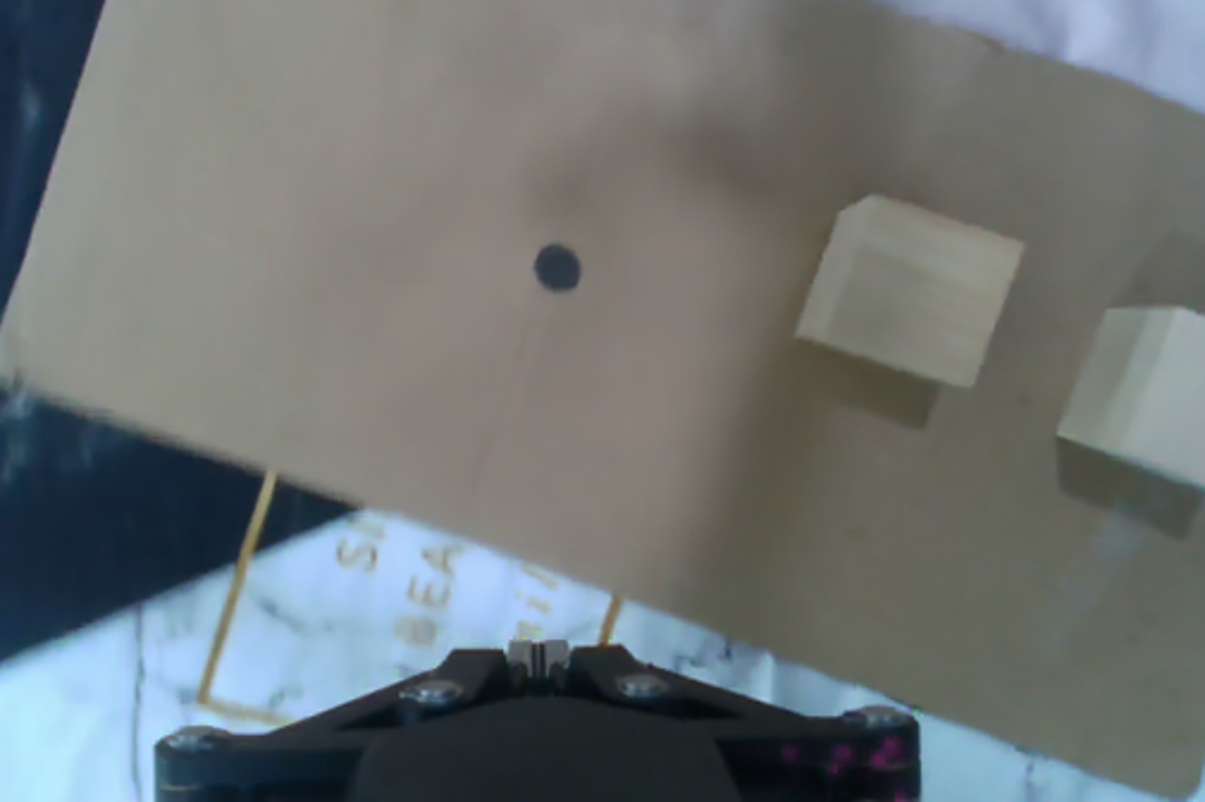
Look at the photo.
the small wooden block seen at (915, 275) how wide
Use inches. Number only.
2.8
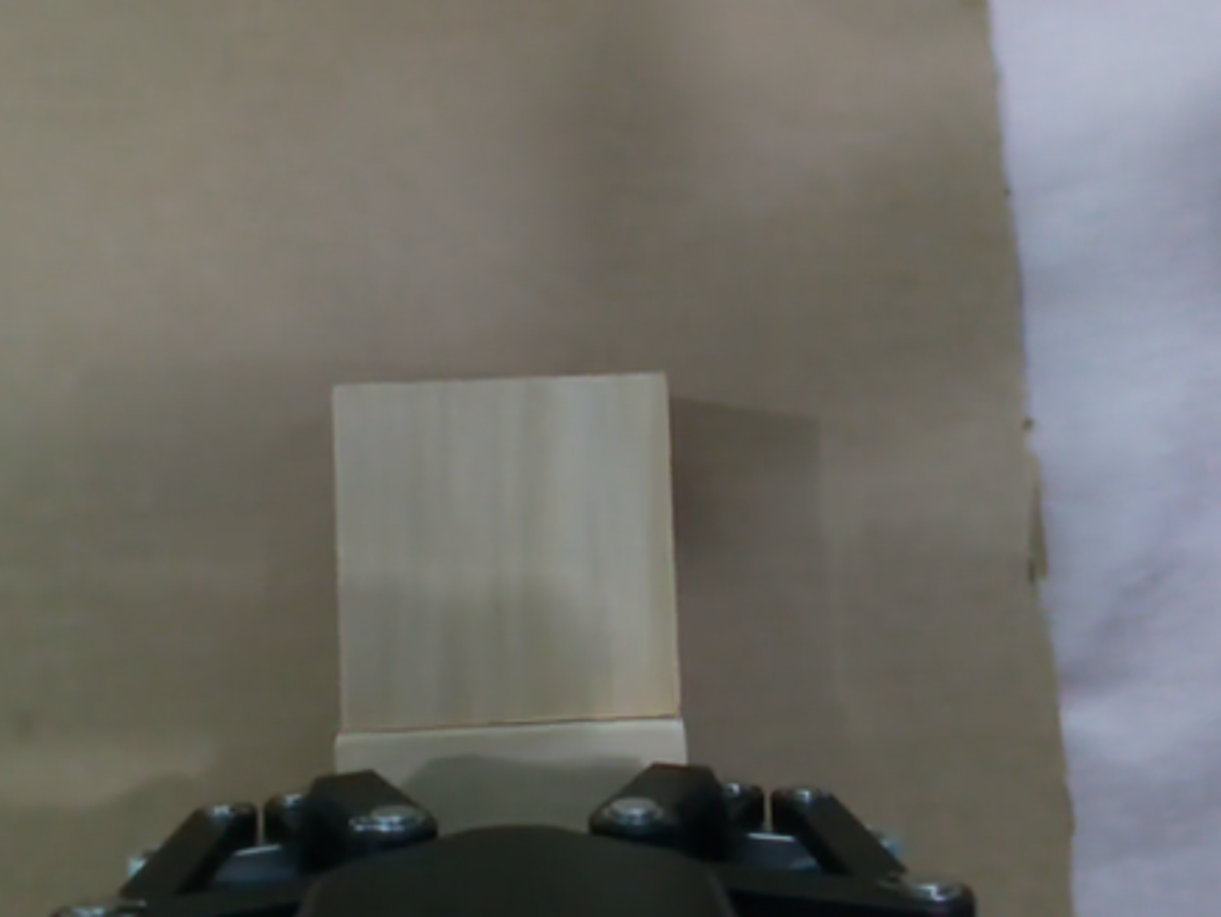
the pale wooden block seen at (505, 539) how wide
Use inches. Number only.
2.3
